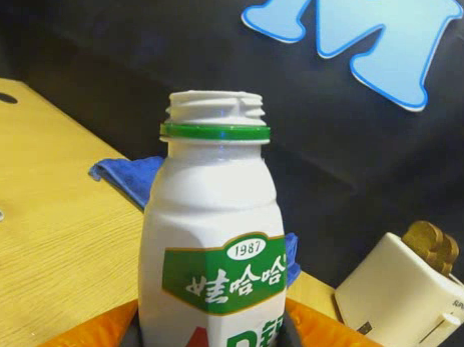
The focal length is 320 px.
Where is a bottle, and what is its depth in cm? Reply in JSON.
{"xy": [211, 252], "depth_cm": 9.2}
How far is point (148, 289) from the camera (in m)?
0.10
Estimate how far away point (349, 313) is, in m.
0.37
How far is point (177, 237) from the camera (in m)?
0.10
